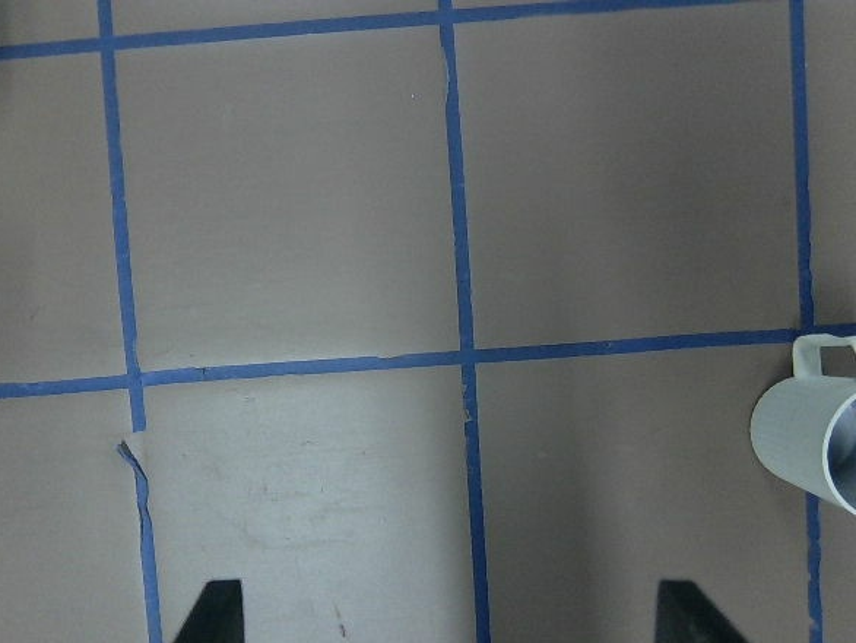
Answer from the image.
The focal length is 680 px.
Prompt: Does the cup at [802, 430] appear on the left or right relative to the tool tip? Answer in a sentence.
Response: I'm going with right.

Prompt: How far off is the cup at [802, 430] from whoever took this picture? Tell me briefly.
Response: Close to 0.412 meters.

